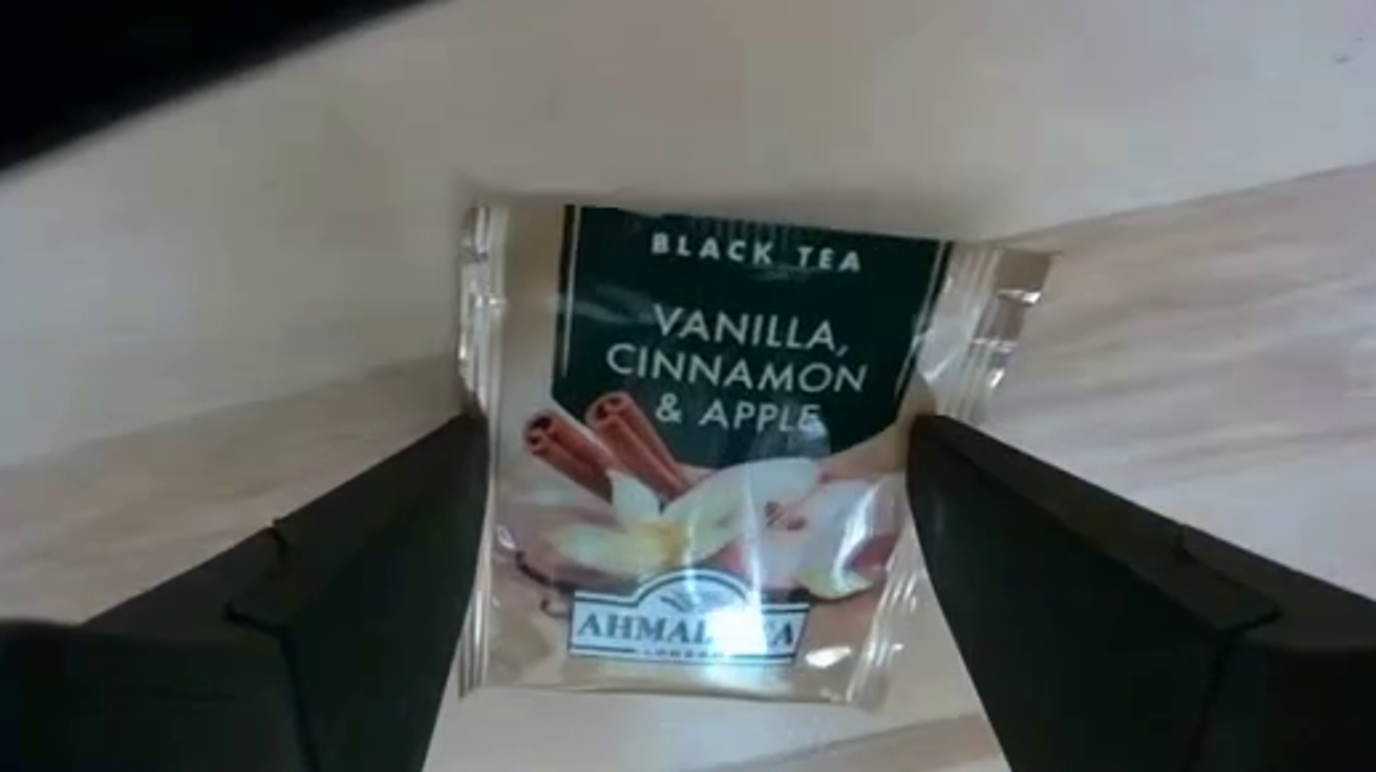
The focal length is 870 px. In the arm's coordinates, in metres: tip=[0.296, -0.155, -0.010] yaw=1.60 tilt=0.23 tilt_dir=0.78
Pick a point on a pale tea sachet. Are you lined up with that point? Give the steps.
Pale tea sachet: pixel (698, 477)
Spot straight below the gripper: (702, 461)
Gap right in the image ≈ 0.000 m
Gap up in the image ≈ -0.001 m
Image right, in the arm's axes = (cos(yaw), sin(yaw)) = (cos(1.60), sin(1.60)) = (-0.029, 1.000)
Image up, in the arm's axes = (-sin(yaw), cos(yaw)) = (-1.000, -0.029)
Move = gap right · image right + gap up · image up = 0.000 · (-0.029, 1.000) + (-0.001) · (-1.000, -0.029) = (0.001, 0.000) m
Target = tip + move = (0.296, -0.155) + (0.001, 0.000) = (0.297, -0.155) m
Distance to move = √(0.001² + 0.000²) = 0.001 m
Lined up (within 0.02 m)? 0.001 < 0.02, so yes
